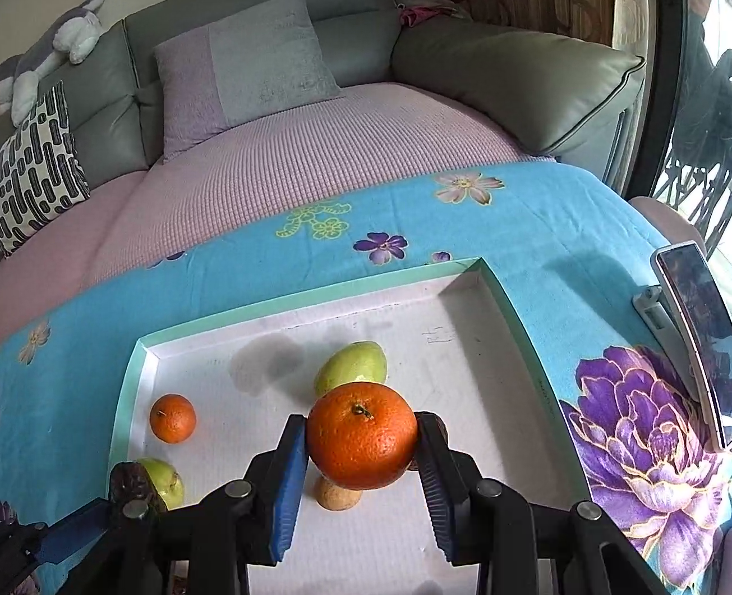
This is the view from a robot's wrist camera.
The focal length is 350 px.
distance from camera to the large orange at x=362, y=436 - 3.8 in
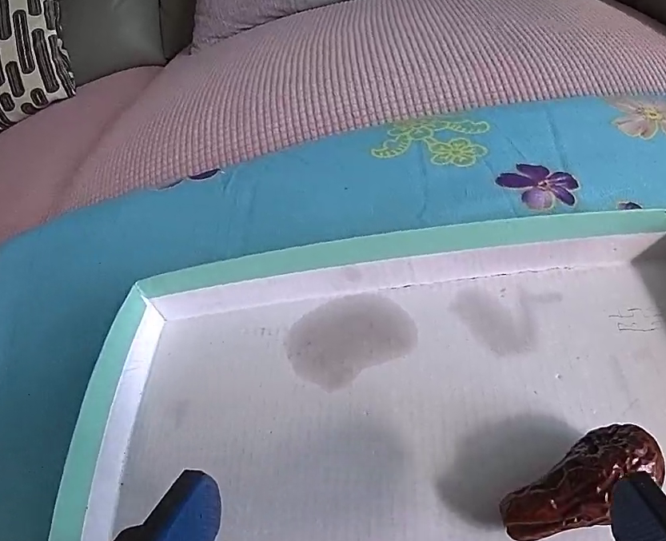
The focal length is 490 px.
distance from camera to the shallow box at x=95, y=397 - 8.2 in
